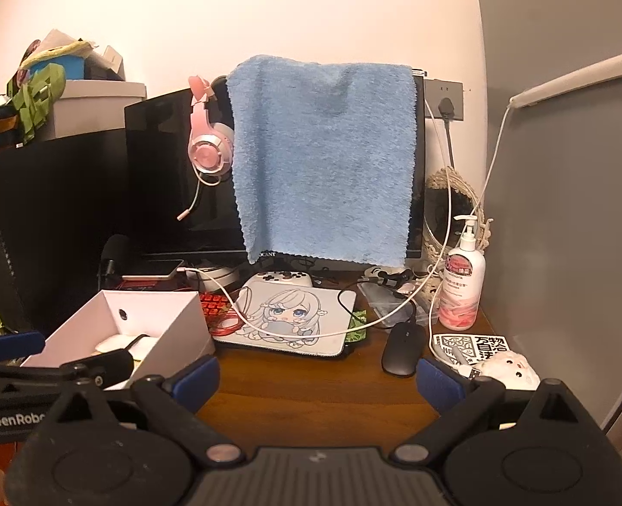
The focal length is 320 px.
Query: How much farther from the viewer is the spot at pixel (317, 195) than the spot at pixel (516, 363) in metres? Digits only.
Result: 0.244
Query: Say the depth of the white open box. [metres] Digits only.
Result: 0.377
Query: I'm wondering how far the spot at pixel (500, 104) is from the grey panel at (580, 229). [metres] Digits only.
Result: 0.303
